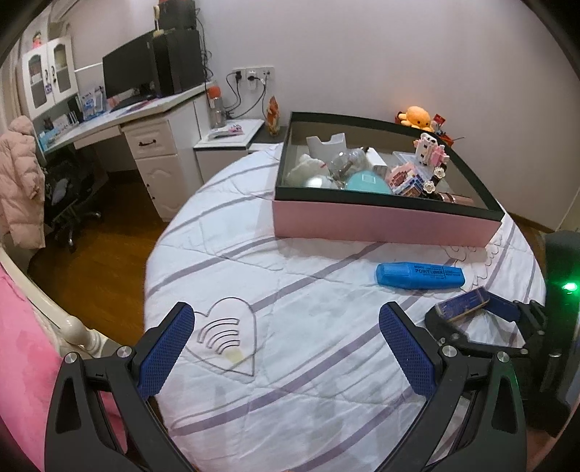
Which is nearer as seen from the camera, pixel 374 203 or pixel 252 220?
pixel 374 203

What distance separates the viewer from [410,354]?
7.1cm

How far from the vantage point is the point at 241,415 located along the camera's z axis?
0.372ft

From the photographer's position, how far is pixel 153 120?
0.764 metres

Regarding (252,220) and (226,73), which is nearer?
(252,220)

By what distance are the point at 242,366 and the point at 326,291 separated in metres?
0.090

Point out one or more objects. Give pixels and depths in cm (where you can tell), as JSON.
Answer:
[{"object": "black monitor", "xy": [128, 69]}, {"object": "pink box", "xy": [380, 222], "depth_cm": 19.7}, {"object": "white bench", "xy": [144, 109], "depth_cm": 72.1}, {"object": "flat blue case", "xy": [462, 305], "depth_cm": 14.4}, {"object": "quilt", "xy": [297, 363], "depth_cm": 14.0}, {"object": "chunky blue highlighter", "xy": [420, 276], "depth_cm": 17.3}]

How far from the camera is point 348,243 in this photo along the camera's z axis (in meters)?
0.215

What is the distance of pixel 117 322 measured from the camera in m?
0.827

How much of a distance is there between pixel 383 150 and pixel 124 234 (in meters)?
1.530

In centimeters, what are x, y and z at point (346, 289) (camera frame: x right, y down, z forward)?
(5.2, 4.3, 18.0)

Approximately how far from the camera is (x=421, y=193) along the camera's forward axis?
216mm

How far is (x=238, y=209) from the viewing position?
0.814 ft

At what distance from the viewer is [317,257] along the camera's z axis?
0.204 m

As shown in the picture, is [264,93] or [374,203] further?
[264,93]

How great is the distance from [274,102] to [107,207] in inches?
60.99

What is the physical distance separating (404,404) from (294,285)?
0.134m

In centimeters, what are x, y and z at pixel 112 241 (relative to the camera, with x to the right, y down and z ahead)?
(-115.2, 1.7, 117.5)
